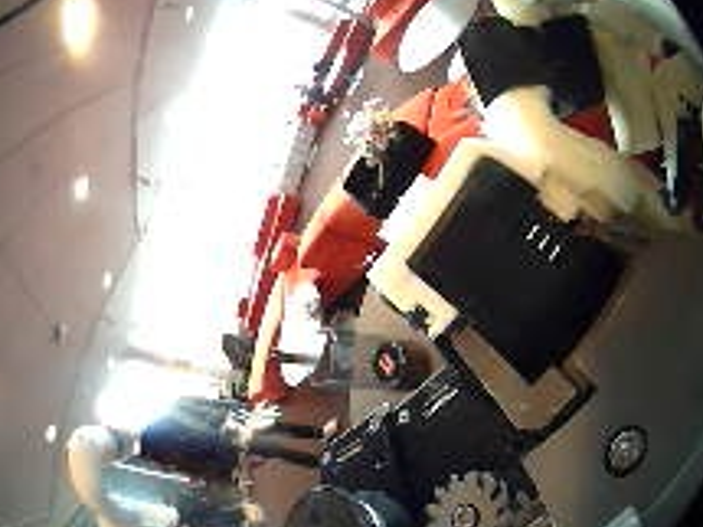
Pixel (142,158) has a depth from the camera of 2711 mm.
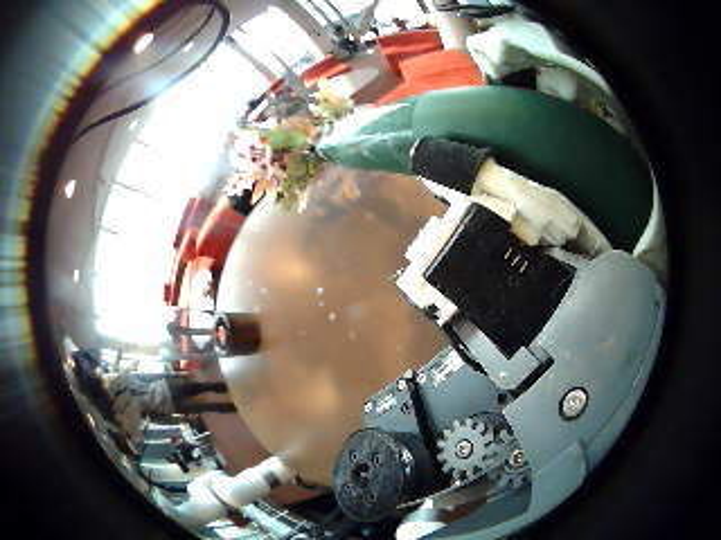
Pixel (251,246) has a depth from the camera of 503 mm.
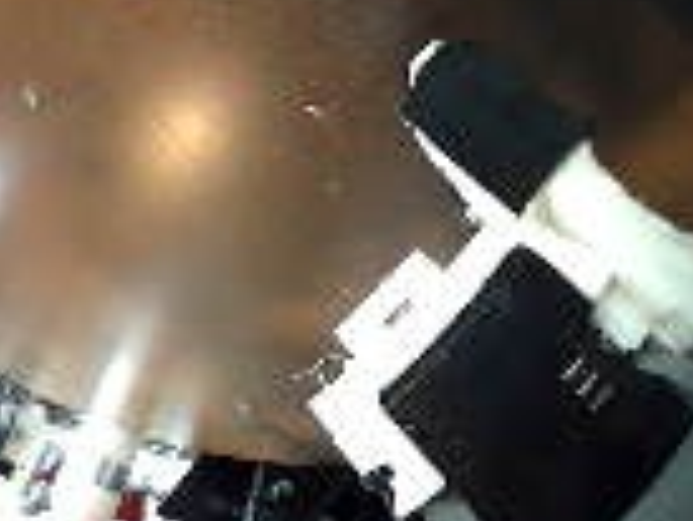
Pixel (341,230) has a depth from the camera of 118 mm.
